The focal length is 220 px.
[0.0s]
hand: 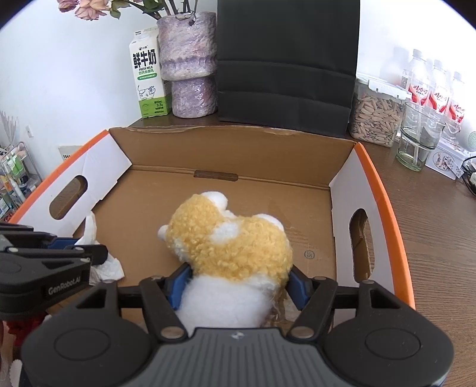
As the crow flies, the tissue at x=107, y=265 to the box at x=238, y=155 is 0.184 m.
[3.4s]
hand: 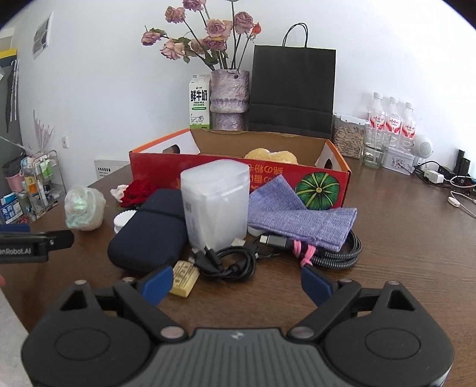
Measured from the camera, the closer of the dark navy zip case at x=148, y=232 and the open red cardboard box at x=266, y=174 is the dark navy zip case.
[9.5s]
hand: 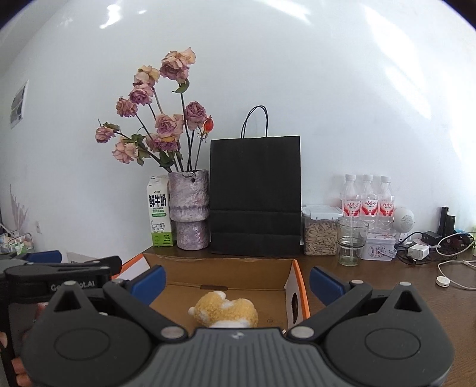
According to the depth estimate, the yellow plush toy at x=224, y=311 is 0.284 m from the camera.
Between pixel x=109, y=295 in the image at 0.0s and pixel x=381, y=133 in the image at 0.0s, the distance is 0.464 m.
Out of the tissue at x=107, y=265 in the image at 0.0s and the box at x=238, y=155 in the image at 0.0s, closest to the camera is the tissue.
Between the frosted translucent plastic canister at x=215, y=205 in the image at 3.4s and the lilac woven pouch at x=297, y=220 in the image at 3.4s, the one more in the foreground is the frosted translucent plastic canister.
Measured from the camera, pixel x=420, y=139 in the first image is 0.287 m away.
